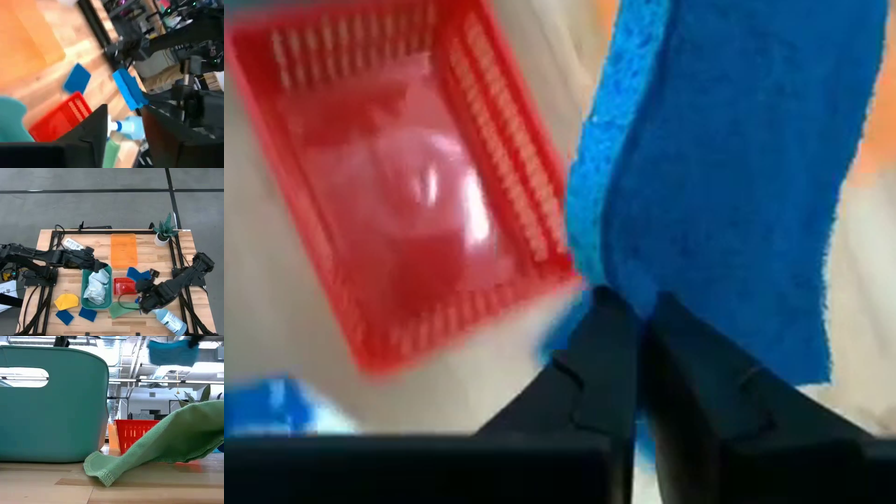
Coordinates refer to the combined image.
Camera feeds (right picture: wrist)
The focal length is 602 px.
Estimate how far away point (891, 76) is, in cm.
46.1
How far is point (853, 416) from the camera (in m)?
0.390
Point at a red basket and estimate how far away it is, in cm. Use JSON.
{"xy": [390, 203], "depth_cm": 29.7}
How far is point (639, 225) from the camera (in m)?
0.102
